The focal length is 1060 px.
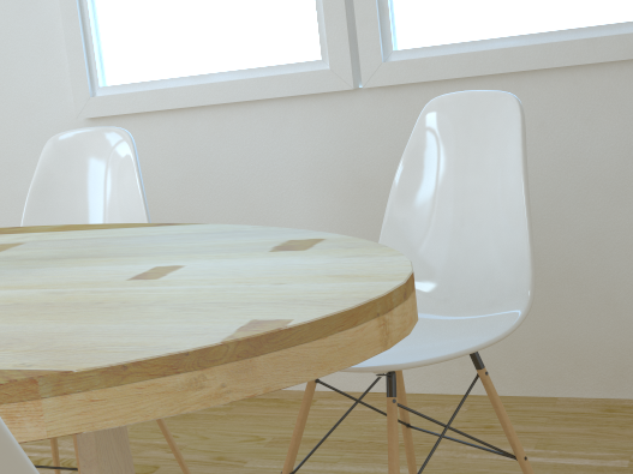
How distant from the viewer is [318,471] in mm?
2637

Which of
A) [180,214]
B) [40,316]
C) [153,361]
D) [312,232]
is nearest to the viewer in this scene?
[153,361]

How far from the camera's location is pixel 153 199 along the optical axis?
3331 mm

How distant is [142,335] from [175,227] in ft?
2.61

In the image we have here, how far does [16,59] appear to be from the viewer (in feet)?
11.2

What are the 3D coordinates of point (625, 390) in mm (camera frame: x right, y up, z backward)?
(819, -410, -2934)

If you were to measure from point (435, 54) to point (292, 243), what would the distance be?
4.53 ft

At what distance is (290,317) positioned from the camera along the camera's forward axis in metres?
1.19

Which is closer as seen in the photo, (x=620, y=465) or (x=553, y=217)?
(x=620, y=465)

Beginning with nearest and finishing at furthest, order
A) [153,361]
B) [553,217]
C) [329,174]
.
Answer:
1. [153,361]
2. [553,217]
3. [329,174]

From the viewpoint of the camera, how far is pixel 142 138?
3300 millimetres

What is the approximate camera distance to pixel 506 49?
9.23 ft

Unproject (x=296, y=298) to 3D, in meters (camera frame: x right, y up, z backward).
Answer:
(-0.03, -0.07, -1.28)

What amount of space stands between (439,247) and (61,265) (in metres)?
0.83

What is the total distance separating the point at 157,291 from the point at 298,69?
1730 mm

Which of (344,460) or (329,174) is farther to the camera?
(329,174)

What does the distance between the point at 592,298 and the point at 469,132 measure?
947mm

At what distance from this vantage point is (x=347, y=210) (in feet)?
10.2

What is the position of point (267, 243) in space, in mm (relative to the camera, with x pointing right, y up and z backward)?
(-79, -10, -1686)

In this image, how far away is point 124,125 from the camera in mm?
3314

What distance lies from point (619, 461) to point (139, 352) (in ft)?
5.65

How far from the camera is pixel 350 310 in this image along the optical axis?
121 cm
